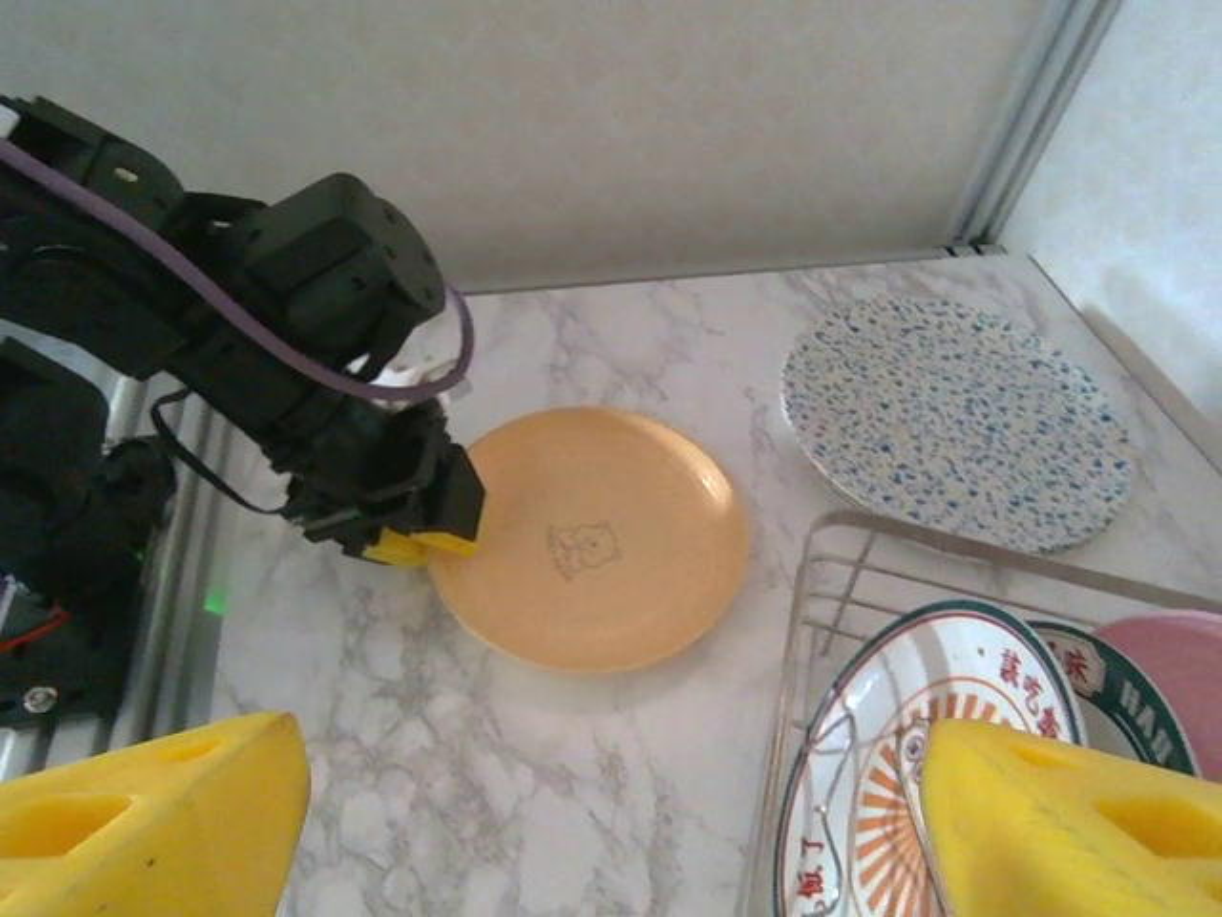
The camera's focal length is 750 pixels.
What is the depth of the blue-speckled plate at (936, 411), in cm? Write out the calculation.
True size ≈ 25.3 cm
Opposite edges: (783, 371), (1133, 466)
Size in the image = √((1133 − 783)² + (466 − 371)²) = 363 px
Distance from the camera = focal length × true size ÷ size in the image = 750 × 25.3 ÷ 363 = 52.3 cm
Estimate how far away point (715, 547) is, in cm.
47.0
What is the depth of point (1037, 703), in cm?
27.7
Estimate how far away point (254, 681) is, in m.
0.421
